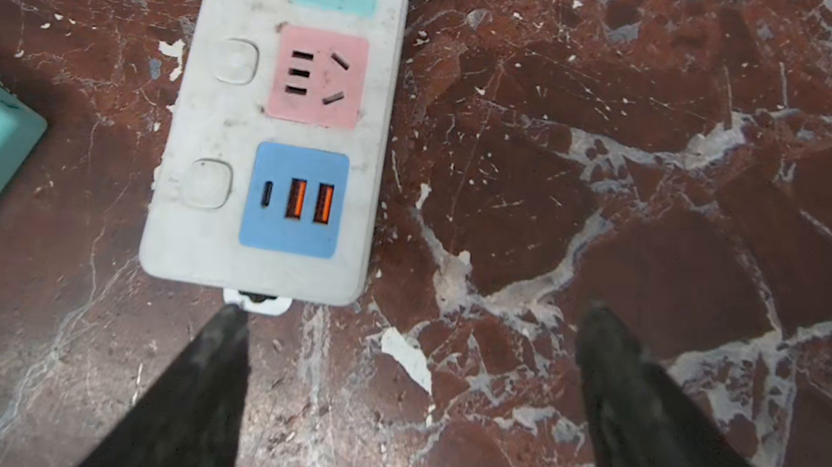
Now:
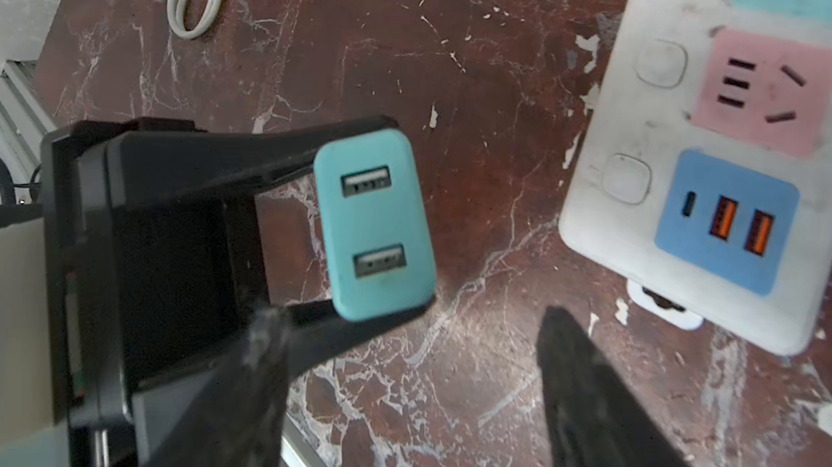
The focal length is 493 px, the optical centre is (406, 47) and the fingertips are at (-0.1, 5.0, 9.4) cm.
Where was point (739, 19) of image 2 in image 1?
[298, 15]
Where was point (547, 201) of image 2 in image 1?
[135, 231]
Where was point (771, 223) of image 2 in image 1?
[332, 192]
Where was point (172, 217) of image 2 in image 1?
out of view
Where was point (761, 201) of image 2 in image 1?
[323, 175]
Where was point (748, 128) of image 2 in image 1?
[310, 112]
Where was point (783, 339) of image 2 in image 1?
[348, 290]
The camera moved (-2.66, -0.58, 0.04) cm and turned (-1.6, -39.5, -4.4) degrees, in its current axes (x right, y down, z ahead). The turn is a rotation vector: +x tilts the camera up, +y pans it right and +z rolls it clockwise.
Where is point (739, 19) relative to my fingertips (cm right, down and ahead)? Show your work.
In image 1: (298, 15)
Lens distortion: small
With the camera's turn undone = (298, 15) rotated by (1.6, 39.5, 4.4) degrees = (663, 2)
Parallax in x = 663 - 739 = -76 px
Pixels from centre = 663 - 406 = 257 px
Depth = (focal length * move right - pixels from centre * move ahead) / parallax = (493 * (-2.66) - 257 * 0.04) / (-76) = (-1311.38 - 10.28) / (-76) = -1321.66 / (-76) = 17.4 cm
Right of the camera = (x - centre x) * depth / focal length = (739 - 406) * 17.4 / 493 = 11.8 cm
Down from the camera = (y - centre y) * depth / focal length = (19 - 47) * 17.4 / 493 = -1.0 cm
Offset = (right, down, depth) - fingertips = (11.8, -1.0, 17.4) - (-0.1, 5.0, 9.4) = (11.9, -6.0, 8.0) cm
Between the fingers? no
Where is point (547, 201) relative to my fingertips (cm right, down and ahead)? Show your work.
In image 1: (135, 231)
Lens distortion: small
With the camera's turn undone = (135, 231) rotated by (1.6, 39.5, 4.4) degrees = (489, 189)
Parallax in x = 489 - 547 = -58 px
Pixels from centre = 489 - 406 = 83 px
Depth = (focal length * move right - pixels from centre * move ahead) / parallax = (493 * (-2.66) - 83 * 0.04) / (-58) = (-1311.38 - 3.32) / (-58) = -1314.7 / (-58) = 22.7 cm
Right of the camera ~ 6.5 cm
Down from the camera ~ 6.6 cm
Offset = (right, down, depth) - fingertips = (6.5, 6.6, 22.7) - (-0.1, 5.0, 9.4) = (6.6, 1.6, 13.3) cm
Between the fingers? no
